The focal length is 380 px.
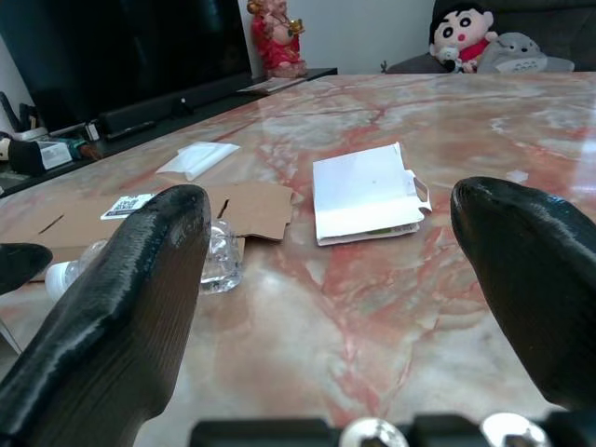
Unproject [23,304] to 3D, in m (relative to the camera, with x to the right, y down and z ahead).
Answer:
(-0.216, 0.071, 0.302)

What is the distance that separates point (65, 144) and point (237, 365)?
1.206 meters

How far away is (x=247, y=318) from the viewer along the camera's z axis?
25.4 cm

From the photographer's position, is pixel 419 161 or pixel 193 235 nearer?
pixel 193 235

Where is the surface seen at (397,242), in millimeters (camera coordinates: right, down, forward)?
(83, 21, 304)

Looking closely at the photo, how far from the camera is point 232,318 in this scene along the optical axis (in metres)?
0.255

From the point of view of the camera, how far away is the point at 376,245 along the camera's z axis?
304 millimetres

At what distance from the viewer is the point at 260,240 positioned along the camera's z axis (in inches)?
13.25

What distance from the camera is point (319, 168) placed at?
1.194ft

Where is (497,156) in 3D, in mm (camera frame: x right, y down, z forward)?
(226, -66, 417)

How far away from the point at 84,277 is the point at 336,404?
165mm

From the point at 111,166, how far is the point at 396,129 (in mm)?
447

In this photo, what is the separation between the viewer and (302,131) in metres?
0.603

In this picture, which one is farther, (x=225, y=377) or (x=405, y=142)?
(x=405, y=142)

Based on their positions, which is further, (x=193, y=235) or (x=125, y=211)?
(x=125, y=211)

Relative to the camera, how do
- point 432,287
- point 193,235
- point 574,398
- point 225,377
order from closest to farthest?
point 574,398 < point 193,235 < point 225,377 < point 432,287

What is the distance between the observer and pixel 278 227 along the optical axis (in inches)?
13.36

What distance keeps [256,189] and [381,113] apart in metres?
0.324

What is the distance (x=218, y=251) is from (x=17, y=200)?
16.72 inches

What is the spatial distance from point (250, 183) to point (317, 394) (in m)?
0.263

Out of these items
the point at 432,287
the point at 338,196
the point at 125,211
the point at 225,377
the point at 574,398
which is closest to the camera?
the point at 574,398

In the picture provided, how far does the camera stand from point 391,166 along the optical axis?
0.353 m

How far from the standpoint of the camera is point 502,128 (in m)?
0.491
